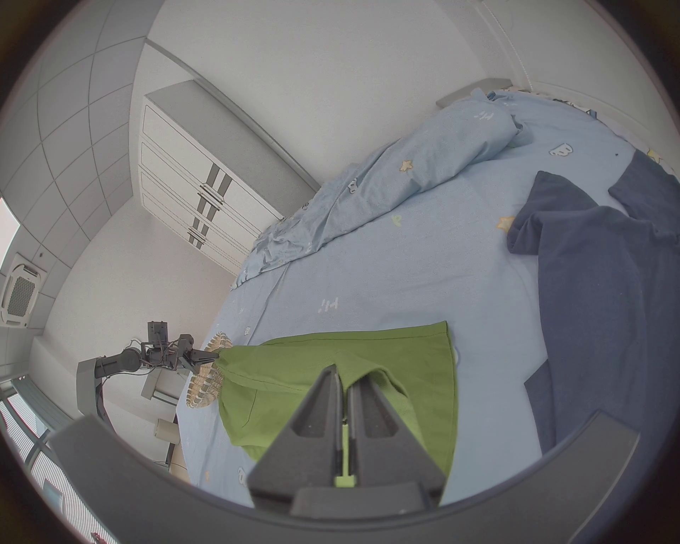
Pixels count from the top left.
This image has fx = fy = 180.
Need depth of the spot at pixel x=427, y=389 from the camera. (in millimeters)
Roughly 159 mm

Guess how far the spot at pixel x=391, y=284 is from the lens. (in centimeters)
Roughly 28.7 cm

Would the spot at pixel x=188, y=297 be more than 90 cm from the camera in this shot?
Yes

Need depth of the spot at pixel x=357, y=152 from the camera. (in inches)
Roughly 49.1 in

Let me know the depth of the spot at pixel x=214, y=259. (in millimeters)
Roughly 2130 mm

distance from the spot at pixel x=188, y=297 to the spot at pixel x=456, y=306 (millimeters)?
Roughly 3066 mm

